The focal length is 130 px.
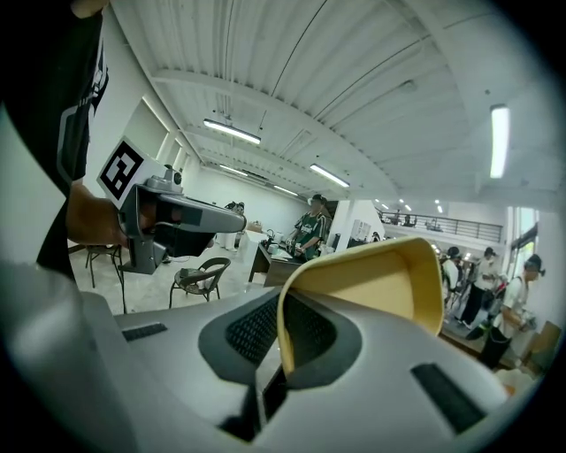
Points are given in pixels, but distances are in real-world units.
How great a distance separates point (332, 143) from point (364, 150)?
2.129 ft

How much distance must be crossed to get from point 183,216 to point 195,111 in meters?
3.521

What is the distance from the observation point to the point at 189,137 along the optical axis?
3.017 metres

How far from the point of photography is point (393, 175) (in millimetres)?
2382

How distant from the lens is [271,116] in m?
1.932

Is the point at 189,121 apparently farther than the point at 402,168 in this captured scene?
Yes

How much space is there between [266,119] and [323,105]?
1075 mm

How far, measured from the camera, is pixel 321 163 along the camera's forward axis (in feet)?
10.206

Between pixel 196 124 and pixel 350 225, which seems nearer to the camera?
pixel 196 124

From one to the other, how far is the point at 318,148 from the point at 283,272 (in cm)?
247.0

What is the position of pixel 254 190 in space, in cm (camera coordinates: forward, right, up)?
(523.9, -125.4, 135.9)

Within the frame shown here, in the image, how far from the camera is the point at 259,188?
17.292ft

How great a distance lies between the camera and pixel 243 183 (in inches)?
200.07

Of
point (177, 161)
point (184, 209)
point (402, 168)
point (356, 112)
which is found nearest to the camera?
point (184, 209)

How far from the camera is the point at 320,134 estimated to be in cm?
186.0

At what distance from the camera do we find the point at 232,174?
4919 millimetres

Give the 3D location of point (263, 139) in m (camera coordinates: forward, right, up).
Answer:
(2.766, -0.512, 1.962)

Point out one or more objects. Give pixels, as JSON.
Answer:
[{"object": "container", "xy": [371, 282]}]
